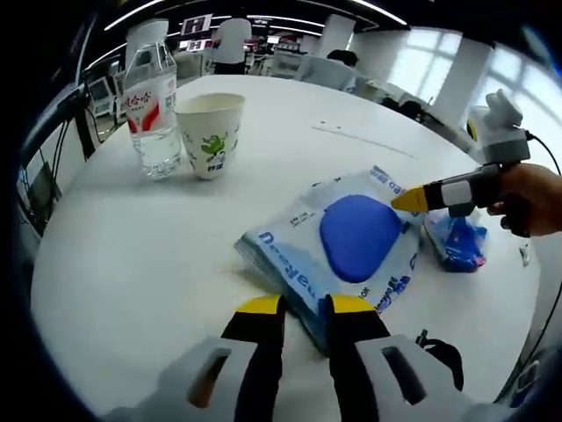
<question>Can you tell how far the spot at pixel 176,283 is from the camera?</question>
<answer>The depth is 11.2 cm.</answer>
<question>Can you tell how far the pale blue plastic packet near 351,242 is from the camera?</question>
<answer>The depth is 15.9 cm.</answer>
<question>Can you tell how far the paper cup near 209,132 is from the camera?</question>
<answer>The depth is 13.8 cm.</answer>
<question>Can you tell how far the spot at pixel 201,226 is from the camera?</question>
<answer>The depth is 14.8 cm.</answer>
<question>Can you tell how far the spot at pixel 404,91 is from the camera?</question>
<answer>The depth is 266.9 cm.</answer>
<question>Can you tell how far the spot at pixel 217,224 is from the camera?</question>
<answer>The depth is 15.3 cm.</answer>
